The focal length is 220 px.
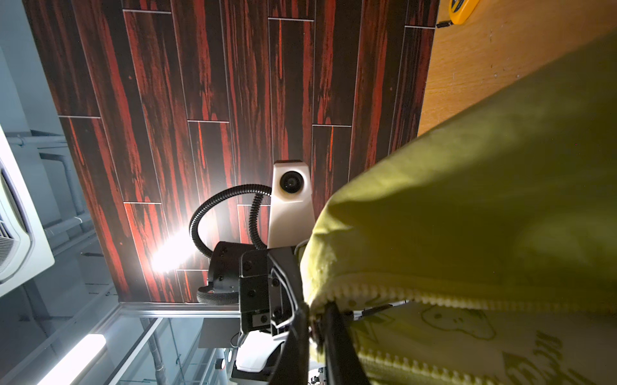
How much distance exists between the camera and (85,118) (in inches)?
22.55

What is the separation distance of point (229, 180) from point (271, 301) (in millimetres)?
516

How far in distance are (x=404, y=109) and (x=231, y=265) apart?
1.854 ft

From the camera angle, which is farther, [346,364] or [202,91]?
[202,91]

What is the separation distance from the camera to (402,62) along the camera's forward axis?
55.7 centimetres

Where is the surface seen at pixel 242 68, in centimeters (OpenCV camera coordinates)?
(-18.3, -29.1, 54.7)

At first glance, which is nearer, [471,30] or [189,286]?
[471,30]

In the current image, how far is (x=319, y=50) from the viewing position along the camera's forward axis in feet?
1.779

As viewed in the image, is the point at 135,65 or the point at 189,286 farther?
the point at 189,286

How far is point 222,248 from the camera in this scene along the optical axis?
26.4 centimetres

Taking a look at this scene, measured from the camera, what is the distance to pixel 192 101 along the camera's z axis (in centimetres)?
56.7

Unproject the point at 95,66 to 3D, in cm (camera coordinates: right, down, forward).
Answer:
(-54.5, -28.9, 53.6)

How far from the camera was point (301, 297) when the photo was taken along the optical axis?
6.15 inches

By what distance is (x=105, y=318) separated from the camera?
2.417 ft

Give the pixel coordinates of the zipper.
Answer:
(400, 295)

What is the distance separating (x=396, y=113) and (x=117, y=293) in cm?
107.5

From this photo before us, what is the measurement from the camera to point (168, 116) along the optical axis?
57.7 cm

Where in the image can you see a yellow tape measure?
[462, 9]

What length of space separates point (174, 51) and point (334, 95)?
41.1 centimetres
